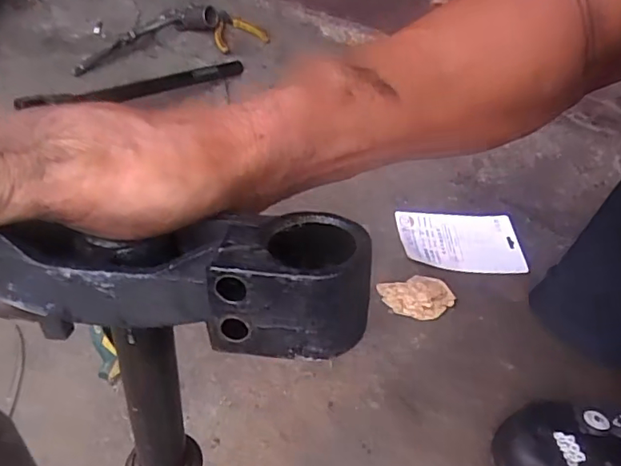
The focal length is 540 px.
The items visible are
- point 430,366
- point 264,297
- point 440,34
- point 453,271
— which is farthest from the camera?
point 453,271

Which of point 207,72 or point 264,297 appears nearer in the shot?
point 264,297

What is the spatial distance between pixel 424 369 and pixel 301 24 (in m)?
0.80

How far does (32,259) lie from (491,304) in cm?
54.9

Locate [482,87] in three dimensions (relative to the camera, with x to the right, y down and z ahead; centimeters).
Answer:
(8.7, -7.3, 27.0)

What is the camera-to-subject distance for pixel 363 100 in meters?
0.24

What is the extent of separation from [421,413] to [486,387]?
80 millimetres

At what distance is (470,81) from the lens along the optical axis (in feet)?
0.88

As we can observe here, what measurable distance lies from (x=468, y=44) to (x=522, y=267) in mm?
477

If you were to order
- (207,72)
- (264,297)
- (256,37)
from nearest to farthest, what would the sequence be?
1. (264,297)
2. (207,72)
3. (256,37)

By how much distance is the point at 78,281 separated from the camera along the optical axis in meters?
0.18

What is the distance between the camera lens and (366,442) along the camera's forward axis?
497 mm

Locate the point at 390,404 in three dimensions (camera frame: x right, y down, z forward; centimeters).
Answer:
(7.9, 17.1, 53.3)

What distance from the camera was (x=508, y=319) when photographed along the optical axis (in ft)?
2.01

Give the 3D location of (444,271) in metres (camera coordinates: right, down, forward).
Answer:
(0.169, 0.049, 0.676)

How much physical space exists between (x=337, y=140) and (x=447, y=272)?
0.48 meters

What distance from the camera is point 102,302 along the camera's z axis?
0.19m

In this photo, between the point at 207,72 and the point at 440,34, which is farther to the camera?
the point at 207,72

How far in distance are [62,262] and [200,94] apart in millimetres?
835

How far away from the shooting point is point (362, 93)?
0.24 metres

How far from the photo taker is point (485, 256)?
705 mm

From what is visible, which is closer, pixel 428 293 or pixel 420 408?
pixel 420 408

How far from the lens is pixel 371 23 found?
212.2cm
